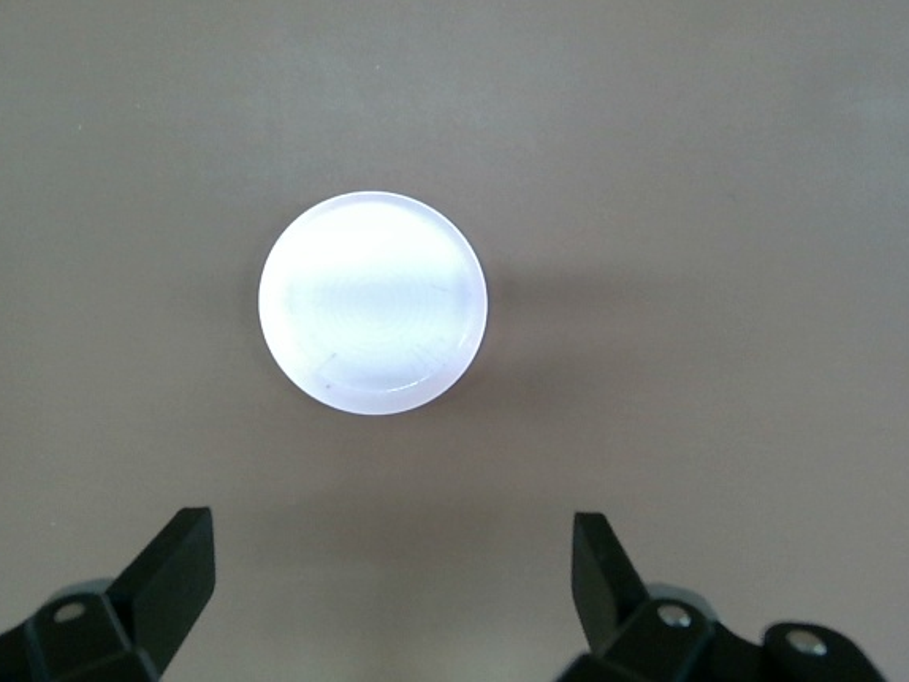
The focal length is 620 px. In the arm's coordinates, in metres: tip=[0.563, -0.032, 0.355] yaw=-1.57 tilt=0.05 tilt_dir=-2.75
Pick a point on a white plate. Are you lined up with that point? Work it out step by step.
White plate: at (371, 303)
Going straight down, the gripper lands at: (414, 308)
Gap right in the image ~ -0.035 m
Gap up in the image ~ 0.005 m
Image right, in the arm's axes = (cos(yaw), sin(yaw)) = (cos(-1.57), sin(-1.57)) = (0.001, -1.000)
Image up, in the arm's axes = (-sin(yaw), cos(yaw)) = (1.000, 0.001)
Move = gap right * image right + gap up * image up = -0.035 * (0.001, -1.000) + 0.005 * (1.000, 0.001) = (0.005, 0.035) m
New position = tip + move = (0.563, -0.032) + (0.005, 0.035) = (0.568, 0.003) m
Distance to move = sqrt(0.005**2 + 0.035**2) = 0.035 m
Lined up (within 0.02 m)? 0.035 >= 0.02, so no
